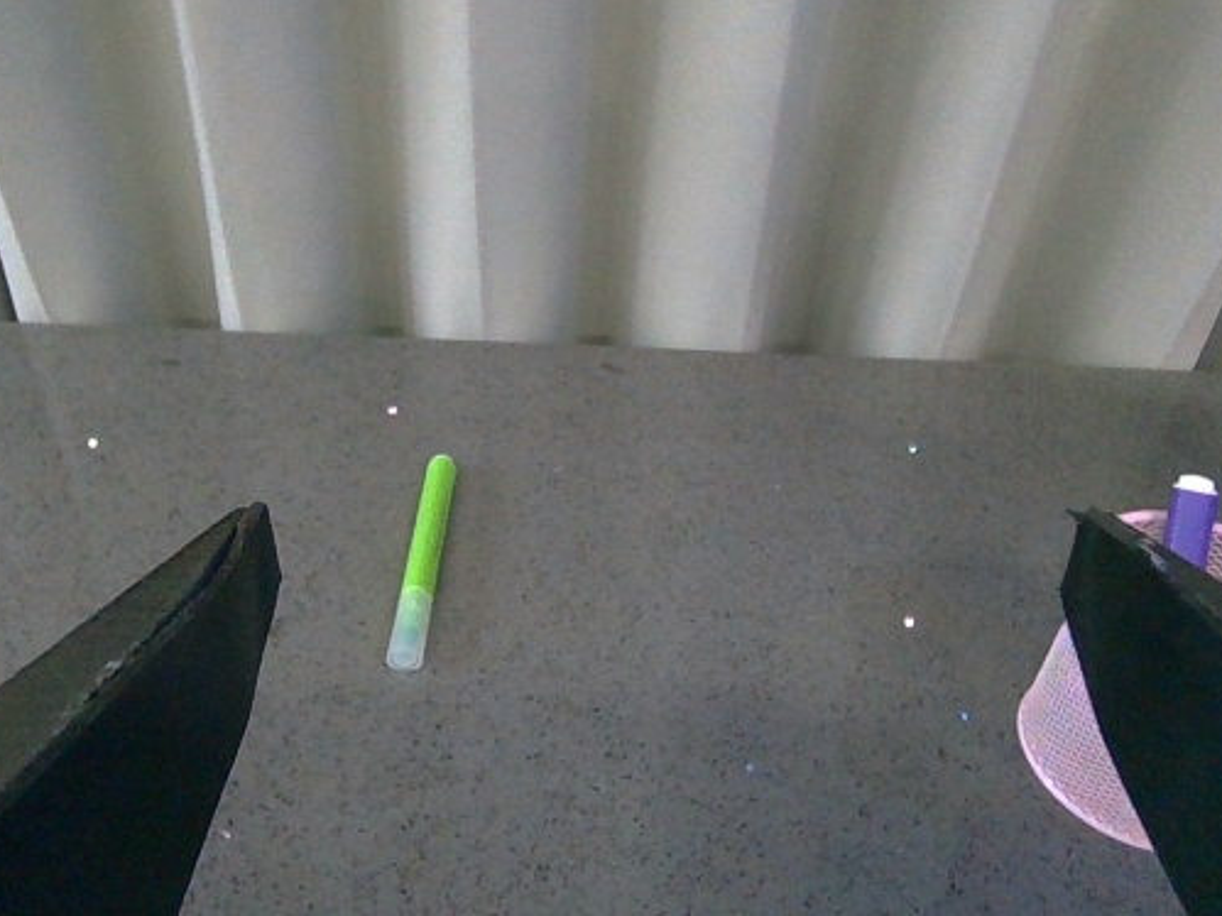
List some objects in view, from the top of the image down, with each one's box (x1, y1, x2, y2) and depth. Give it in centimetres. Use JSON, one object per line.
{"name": "green marker", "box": [387, 456, 455, 671], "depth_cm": 43.4}
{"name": "purple marker", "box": [1163, 475, 1220, 568], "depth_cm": 37.1}

